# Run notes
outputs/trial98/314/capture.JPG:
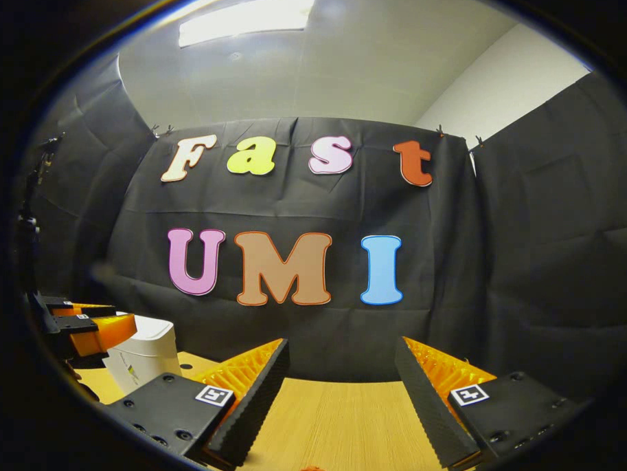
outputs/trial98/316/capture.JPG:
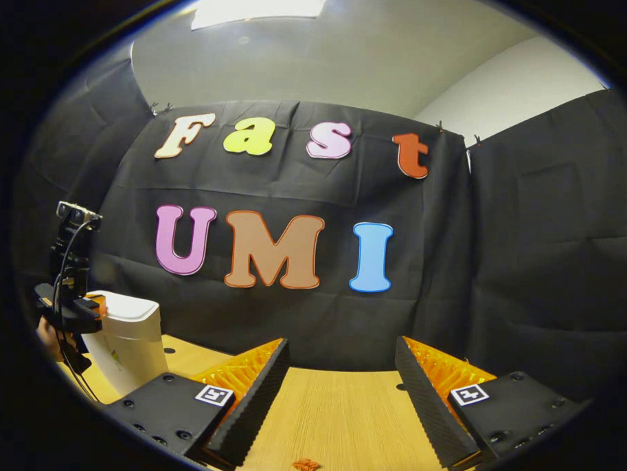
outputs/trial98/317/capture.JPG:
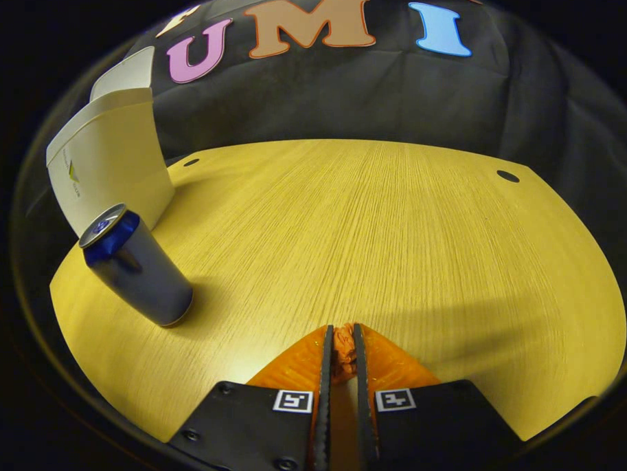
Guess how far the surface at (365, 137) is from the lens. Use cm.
61.0cm
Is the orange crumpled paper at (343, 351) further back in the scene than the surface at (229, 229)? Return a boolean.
False
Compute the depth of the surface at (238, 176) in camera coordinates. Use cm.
42.3cm
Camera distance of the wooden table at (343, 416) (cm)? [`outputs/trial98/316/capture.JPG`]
39.8cm
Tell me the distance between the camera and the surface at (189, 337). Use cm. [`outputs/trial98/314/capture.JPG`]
76.8cm
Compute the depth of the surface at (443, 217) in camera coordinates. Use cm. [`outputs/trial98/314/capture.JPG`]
85.4cm
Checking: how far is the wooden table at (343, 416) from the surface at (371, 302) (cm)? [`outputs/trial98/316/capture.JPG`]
47.5cm
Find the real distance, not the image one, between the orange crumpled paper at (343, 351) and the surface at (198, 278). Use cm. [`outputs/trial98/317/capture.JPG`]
17.1cm
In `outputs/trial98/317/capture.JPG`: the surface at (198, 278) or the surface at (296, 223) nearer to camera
The surface at (198, 278)
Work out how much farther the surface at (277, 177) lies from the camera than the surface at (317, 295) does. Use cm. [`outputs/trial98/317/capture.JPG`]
20.6cm
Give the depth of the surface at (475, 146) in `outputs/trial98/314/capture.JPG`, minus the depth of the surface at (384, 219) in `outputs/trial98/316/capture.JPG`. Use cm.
14.5cm
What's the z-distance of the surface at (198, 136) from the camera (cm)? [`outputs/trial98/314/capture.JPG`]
95.8cm
